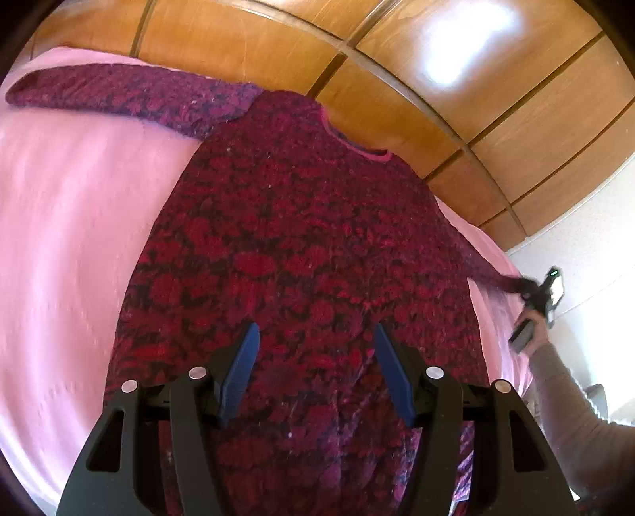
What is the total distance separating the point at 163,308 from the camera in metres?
0.108

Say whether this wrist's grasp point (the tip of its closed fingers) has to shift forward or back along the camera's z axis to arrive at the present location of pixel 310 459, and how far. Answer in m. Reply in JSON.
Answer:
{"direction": "back", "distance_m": 0.025}

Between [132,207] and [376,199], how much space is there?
10.15 inches

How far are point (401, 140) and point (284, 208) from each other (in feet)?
1.376

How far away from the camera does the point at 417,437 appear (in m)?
0.143

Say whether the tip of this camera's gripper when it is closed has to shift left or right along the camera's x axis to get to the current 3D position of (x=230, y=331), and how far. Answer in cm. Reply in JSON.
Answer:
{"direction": "left", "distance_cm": 4.6}

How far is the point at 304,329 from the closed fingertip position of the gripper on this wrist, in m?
0.019

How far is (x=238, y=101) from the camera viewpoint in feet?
0.782

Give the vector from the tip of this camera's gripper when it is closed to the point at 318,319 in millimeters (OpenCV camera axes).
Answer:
(1, 1, 26)

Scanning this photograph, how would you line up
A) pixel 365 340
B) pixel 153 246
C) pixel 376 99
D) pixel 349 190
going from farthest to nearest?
1. pixel 376 99
2. pixel 349 190
3. pixel 365 340
4. pixel 153 246

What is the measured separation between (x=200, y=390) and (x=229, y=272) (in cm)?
8.4

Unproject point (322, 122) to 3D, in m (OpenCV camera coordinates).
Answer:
(0.009, -0.217, 0.329)

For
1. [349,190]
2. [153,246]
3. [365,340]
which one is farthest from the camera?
[349,190]

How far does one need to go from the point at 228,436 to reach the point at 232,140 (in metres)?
0.235

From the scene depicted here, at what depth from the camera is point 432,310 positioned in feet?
0.773

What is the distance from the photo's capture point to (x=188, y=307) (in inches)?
4.55

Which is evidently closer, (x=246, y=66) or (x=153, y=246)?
(x=153, y=246)

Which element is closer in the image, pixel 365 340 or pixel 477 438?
pixel 477 438

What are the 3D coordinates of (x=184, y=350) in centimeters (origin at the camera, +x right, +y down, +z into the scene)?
(-6.5, 4.2, 10.3)

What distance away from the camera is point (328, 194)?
0.775ft

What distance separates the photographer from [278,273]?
0.519 feet

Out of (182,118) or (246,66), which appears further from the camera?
(246,66)

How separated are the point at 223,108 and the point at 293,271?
0.670 ft

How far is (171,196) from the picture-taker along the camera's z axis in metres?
0.142

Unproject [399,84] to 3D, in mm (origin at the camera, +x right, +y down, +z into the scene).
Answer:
(159, -347, 356)

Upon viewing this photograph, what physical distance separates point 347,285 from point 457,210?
653 mm

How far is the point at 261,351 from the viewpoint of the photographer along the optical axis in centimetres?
12.7
